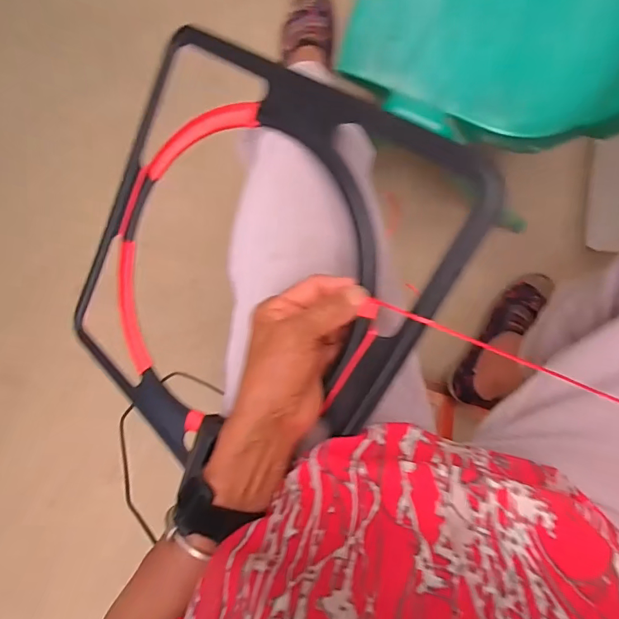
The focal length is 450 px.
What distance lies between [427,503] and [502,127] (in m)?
0.41

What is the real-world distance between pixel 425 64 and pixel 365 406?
0.39 meters

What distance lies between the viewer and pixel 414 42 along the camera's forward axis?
1.609ft

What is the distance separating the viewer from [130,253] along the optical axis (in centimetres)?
43.6

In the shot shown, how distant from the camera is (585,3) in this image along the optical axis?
46.2cm

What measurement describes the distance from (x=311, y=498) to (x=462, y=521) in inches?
3.73

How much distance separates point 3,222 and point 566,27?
1.21 m

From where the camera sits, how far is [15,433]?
1211mm

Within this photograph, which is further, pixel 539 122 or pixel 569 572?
pixel 539 122

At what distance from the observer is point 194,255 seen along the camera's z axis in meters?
0.79

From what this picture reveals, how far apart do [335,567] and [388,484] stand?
6.5 centimetres

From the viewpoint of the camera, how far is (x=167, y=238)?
0.75 m

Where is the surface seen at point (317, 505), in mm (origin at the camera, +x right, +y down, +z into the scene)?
(5, 128, 292)

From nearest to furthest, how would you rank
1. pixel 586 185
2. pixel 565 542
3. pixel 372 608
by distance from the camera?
pixel 372 608 → pixel 565 542 → pixel 586 185

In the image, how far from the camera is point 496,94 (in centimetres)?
49.0

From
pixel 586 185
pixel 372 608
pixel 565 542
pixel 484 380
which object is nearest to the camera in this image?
pixel 372 608

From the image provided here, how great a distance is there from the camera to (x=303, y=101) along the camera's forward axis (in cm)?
33.4

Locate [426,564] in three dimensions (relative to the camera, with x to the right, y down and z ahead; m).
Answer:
(0.062, 0.135, 0.236)

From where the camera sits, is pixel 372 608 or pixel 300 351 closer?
pixel 372 608

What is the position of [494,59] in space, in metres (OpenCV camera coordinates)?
(0.202, -0.273, 0.488)

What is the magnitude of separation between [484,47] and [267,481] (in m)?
0.50

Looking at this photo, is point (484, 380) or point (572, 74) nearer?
point (572, 74)

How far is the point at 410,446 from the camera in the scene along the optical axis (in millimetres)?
328
